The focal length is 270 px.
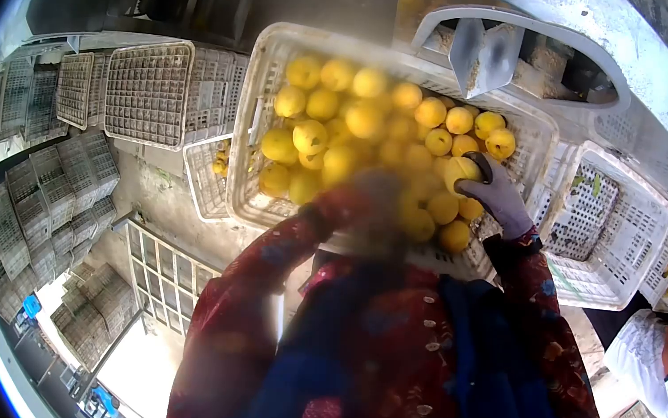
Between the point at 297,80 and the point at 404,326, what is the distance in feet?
1.506

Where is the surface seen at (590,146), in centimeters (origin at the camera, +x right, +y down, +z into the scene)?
(46.9, -11.6, 32.6)

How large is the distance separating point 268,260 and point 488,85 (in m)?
0.351

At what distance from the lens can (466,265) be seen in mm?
517

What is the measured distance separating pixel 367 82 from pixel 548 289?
468mm

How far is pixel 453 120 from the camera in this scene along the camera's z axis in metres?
0.527

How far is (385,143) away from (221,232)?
1617 mm

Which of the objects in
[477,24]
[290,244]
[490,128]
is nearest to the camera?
[477,24]

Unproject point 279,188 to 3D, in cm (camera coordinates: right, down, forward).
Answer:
(-11.9, -4.3, 58.7)

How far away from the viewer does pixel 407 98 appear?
20.36 inches

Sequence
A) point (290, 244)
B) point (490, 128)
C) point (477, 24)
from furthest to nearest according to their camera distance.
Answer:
point (490, 128), point (290, 244), point (477, 24)

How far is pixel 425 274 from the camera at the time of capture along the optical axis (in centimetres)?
41.3

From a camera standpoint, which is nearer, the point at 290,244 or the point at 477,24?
the point at 477,24

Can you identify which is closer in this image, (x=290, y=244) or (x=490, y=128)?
(x=290, y=244)

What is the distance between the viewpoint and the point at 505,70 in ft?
0.801

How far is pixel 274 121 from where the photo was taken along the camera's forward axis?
549 millimetres

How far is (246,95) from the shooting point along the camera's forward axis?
40.3cm

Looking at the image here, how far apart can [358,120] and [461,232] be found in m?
0.329

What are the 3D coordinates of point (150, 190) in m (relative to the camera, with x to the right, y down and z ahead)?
(-1.511, -0.134, 1.856)

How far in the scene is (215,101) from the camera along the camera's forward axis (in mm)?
896

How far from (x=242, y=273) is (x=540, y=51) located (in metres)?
0.486

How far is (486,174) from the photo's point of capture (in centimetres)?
38.9
